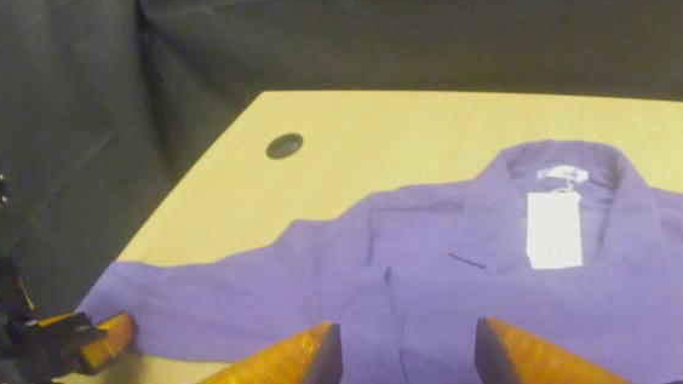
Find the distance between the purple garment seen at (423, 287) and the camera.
Roughly 300 millimeters.
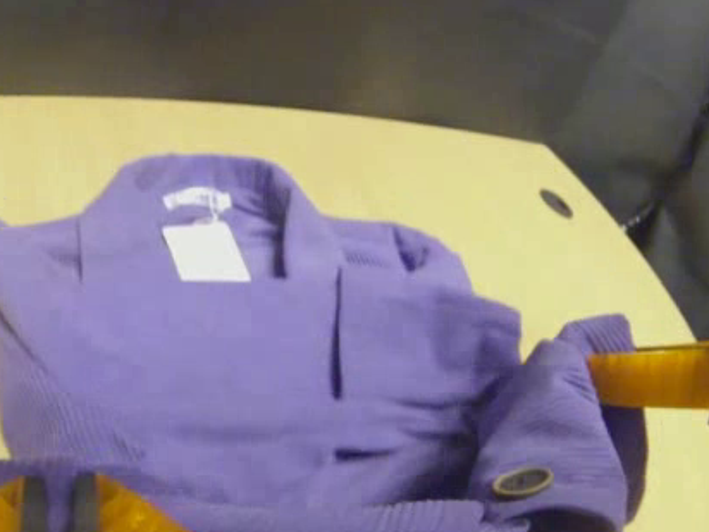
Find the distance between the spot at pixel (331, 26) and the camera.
Roughly 543 millimeters.
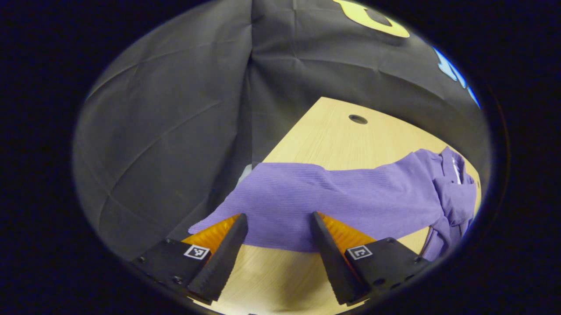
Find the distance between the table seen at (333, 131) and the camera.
Roughly 252 millimeters.
